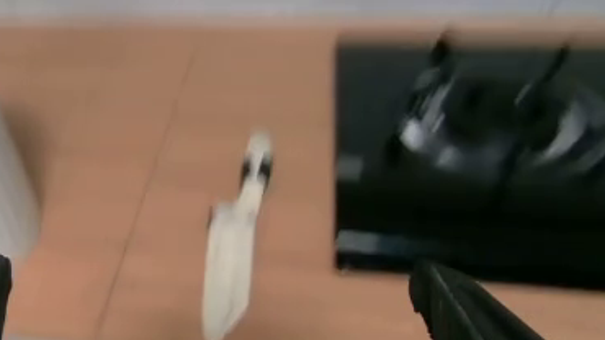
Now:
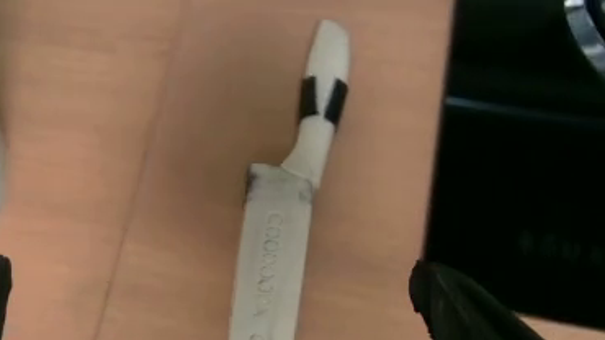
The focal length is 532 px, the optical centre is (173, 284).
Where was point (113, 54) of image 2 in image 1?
[116, 159]
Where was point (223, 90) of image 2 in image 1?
[190, 173]
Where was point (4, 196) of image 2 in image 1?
[37, 237]
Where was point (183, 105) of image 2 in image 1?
[164, 182]
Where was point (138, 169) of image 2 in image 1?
[133, 216]
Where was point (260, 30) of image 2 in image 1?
[213, 142]
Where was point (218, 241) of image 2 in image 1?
[191, 252]
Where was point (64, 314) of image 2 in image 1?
[79, 302]
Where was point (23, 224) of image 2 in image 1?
[51, 251]
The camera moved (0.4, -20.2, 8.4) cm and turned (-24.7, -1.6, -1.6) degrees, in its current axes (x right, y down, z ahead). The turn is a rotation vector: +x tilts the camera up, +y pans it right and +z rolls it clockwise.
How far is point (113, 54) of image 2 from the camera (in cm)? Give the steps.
In image 1: (116, 159)
Lens distortion: small
With the camera's turn undone = (116, 159) rotated by (24.7, 1.6, 1.6) degrees = (128, -131)
Disparity in y = -131 - 54 = -185 px
Pixels from centre = -131 - 284 = -415 px
Depth = (focal length * move down - pixels from centre * move ahead) / disparity = (532 * (-20.2) - (-415) * 8.4) / (-185) = (-10746.4 - (-3486)) / (-185) = -7260.4 / (-185) = 39.2 cm
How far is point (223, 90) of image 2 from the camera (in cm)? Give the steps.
In image 1: (190, 173)
Lens distortion: small
With the camera's turn undone = (190, 173) rotated by (24.7, 1.6, 1.6) degrees = (218, -109)
Disparity in y = -109 - 90 = -199 px
Pixels from centre = -109 - 284 = -393 px
Depth = (focal length * move down - pixels from centre * move ahead) / disparity = (532 * (-20.2) - (-393) * 8.4) / (-199) = (-10746.4 - (-3301.2)) / (-199) = -7445.2 / (-199) = 37.4 cm
